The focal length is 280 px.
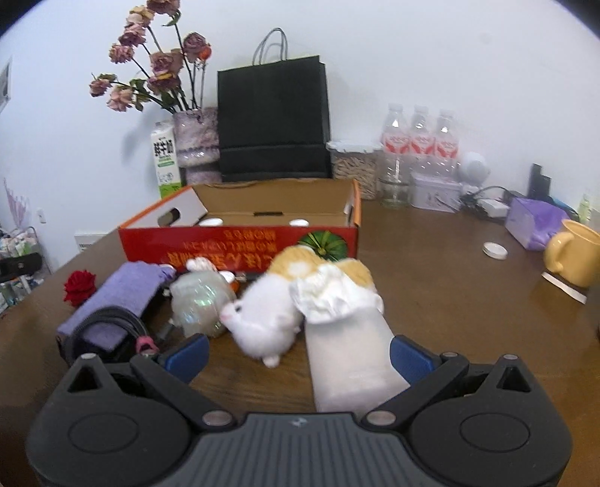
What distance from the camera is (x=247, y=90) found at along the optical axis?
0.53 meters

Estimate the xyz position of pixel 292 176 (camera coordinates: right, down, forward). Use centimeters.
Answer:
(-1.9, -21.2, 60.4)

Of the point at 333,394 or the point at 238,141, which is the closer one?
the point at 333,394

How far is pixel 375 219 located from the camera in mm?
495

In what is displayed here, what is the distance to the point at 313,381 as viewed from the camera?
180 millimetres

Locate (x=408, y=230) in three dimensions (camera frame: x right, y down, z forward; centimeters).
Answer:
(18.5, -7.0, 45.2)

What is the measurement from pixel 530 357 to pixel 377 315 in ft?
0.56

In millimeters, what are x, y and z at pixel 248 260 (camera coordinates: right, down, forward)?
(-61, -12, 326)

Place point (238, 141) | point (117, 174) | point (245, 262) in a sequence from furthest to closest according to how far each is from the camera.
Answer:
point (117, 174)
point (238, 141)
point (245, 262)

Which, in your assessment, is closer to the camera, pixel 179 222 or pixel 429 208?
pixel 179 222

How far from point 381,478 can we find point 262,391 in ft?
0.58

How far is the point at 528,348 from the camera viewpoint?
0.665ft

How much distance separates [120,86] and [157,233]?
0.49 metres

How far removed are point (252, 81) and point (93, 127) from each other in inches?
29.71

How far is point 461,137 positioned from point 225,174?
599 millimetres

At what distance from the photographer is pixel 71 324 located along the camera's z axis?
219 mm

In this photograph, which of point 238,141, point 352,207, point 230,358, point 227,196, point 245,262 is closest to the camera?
point 230,358

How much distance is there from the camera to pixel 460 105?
514 mm

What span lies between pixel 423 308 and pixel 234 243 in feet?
0.73

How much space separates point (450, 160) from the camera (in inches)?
21.70

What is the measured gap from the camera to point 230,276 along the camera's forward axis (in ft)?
1.08

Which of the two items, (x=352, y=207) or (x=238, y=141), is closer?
(x=352, y=207)

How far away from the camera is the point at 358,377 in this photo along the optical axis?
0.524ft
